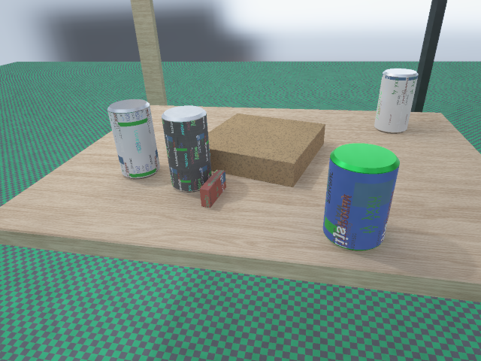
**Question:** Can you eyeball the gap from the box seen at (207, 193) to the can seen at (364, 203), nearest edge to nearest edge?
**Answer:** 16.1 cm.

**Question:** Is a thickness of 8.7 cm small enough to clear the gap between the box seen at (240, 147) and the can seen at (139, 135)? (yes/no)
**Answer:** No.

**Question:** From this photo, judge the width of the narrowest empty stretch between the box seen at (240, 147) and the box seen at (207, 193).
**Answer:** 4.1 cm.

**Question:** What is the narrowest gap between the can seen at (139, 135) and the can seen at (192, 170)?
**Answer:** 4.2 cm.

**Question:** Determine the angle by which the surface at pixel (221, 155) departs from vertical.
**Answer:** 1°.

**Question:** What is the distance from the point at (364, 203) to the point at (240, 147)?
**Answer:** 26.2 cm.

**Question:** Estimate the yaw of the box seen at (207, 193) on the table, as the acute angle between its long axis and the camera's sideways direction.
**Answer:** 70°.

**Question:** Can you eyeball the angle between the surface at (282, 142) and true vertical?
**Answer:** 90°.

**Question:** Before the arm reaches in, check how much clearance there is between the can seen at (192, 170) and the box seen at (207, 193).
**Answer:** 1.2 cm.

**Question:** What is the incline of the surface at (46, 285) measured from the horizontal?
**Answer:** 0°.

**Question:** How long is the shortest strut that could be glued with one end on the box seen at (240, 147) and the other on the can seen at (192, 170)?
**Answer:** 1.7 cm.

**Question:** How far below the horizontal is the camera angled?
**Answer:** 29°.

